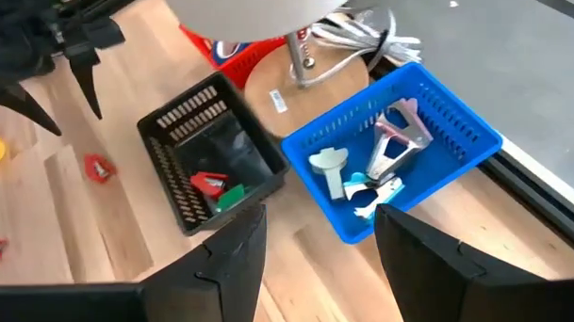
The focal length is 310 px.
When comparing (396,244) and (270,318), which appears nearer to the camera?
(396,244)

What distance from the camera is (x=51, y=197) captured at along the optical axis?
39.5 cm

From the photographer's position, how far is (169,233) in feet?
1.10

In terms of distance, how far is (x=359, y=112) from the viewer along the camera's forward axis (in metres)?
0.30

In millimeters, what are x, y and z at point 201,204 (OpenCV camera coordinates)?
(-92, 47, 331)

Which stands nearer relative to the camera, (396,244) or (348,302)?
(396,244)

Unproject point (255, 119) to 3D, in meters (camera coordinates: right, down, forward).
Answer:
(-0.031, -0.042, 0.308)

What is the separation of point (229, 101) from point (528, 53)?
4.765 ft

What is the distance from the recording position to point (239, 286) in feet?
0.24

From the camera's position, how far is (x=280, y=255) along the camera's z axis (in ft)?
0.97

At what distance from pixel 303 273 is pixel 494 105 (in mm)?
1257

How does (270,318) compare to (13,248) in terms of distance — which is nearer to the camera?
(270,318)

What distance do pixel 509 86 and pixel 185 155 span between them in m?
1.36

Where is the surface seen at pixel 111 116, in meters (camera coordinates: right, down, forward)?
(-0.246, -0.063, 0.434)

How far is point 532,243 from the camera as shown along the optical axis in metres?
0.25

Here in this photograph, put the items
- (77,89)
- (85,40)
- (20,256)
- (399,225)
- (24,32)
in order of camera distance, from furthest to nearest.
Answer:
1. (77,89)
2. (20,256)
3. (85,40)
4. (24,32)
5. (399,225)

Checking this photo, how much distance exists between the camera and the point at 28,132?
1.505 feet

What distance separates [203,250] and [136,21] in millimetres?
568

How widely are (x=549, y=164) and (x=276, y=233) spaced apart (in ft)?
3.94

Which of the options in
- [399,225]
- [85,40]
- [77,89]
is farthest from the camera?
[77,89]

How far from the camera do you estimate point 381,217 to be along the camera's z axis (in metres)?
0.10

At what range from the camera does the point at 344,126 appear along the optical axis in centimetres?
30.5

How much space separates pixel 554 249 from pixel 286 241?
9.06 inches
